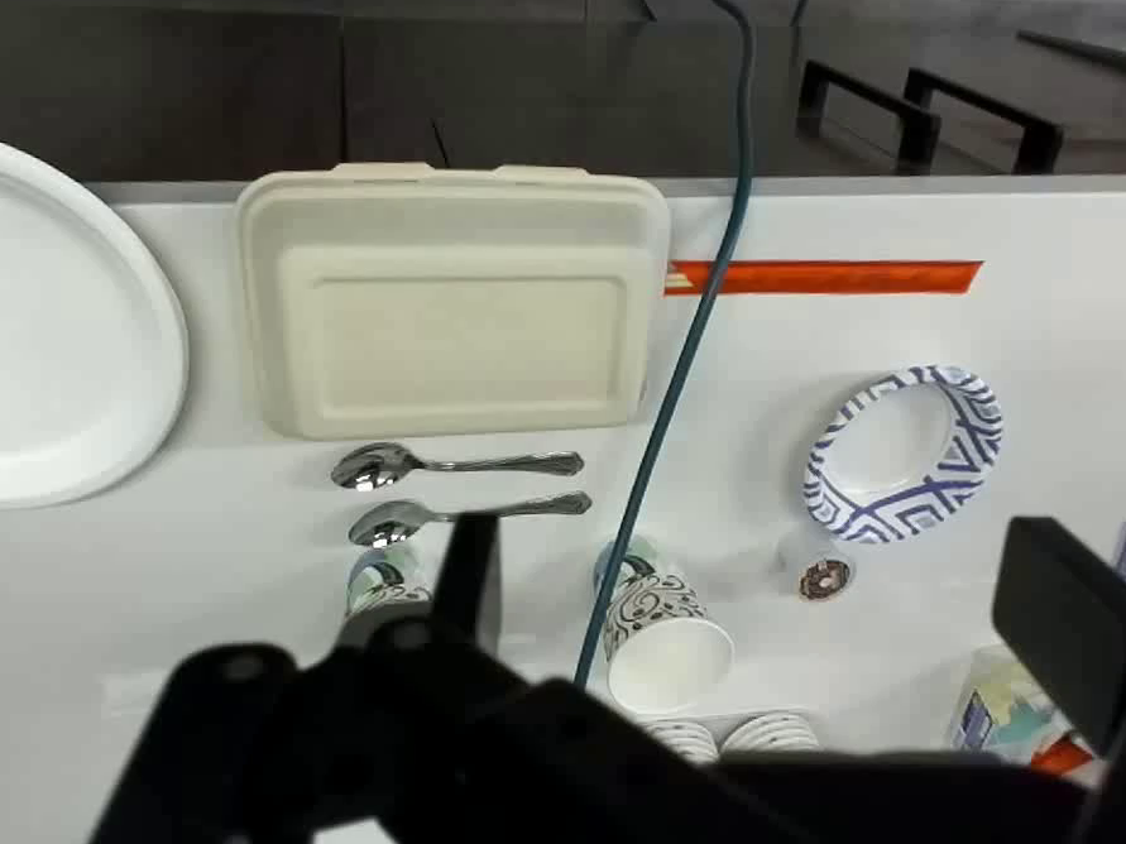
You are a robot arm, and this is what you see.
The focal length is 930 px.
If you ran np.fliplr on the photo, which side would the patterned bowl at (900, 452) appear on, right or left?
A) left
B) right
A)
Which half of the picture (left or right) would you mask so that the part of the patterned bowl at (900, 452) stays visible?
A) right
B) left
B)
